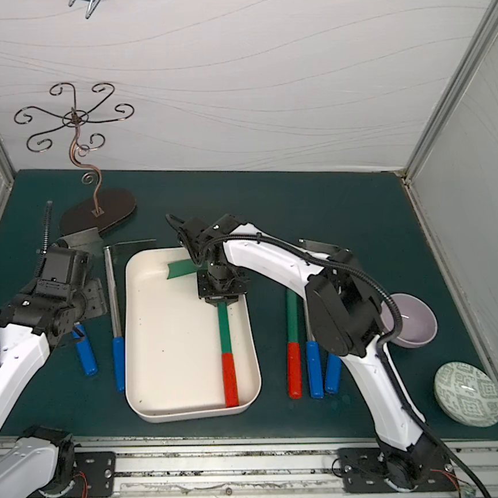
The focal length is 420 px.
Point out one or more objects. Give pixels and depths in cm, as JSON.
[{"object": "green patterned bowl", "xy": [467, 393], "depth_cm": 83.6}, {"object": "brown metal hook stand", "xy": [100, 211], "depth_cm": 112.1}]
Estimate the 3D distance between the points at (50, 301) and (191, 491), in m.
0.45
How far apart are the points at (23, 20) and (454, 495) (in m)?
1.24
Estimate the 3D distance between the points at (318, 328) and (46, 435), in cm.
45.8
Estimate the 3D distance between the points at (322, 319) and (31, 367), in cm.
38.5
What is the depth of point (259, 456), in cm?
77.9
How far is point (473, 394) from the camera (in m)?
0.83
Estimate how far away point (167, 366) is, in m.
0.88
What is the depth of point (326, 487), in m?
0.75
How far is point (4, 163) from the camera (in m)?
1.20
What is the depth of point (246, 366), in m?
0.88
